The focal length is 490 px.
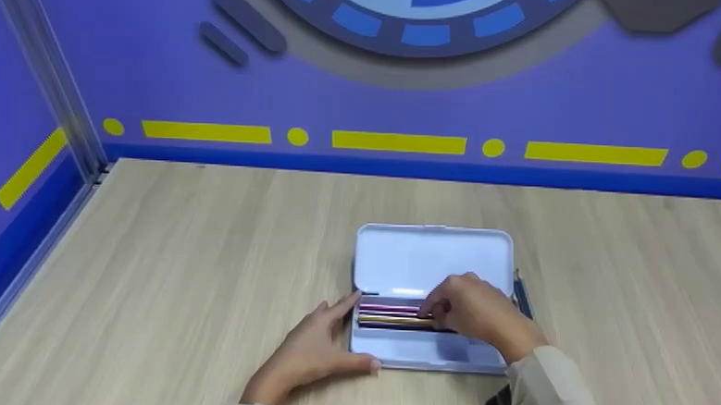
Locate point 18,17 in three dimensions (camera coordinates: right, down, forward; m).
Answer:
(-0.472, -0.256, 0.669)

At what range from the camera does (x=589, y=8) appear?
2.126 feet

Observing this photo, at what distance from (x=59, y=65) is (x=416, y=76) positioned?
0.538 m

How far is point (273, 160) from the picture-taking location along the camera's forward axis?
2.738 feet

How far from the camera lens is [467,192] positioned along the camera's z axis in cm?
79.9

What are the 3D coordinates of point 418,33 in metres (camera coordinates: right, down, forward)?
(0.081, -0.235, 0.680)

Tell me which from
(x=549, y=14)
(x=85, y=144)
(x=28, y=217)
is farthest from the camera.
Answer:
(x=85, y=144)

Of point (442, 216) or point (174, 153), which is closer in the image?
point (442, 216)

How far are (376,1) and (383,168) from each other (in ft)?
0.887

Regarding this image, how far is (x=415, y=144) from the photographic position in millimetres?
801

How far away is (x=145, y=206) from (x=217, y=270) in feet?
0.617

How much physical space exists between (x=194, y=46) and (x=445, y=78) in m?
0.375

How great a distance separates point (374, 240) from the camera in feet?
2.095

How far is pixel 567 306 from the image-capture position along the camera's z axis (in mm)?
644

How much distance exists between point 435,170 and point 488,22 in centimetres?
25.0

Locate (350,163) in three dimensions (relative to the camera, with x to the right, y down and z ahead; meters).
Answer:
(-0.017, -0.067, 0.827)

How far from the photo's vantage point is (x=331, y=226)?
2.420 feet

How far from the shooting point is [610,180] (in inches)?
31.94

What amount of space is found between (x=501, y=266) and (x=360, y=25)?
0.378 meters

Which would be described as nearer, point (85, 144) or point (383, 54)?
point (383, 54)

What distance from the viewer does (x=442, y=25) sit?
672mm

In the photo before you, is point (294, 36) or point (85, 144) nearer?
point (294, 36)

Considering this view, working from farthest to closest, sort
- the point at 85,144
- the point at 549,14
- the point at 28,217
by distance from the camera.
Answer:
the point at 85,144
the point at 28,217
the point at 549,14
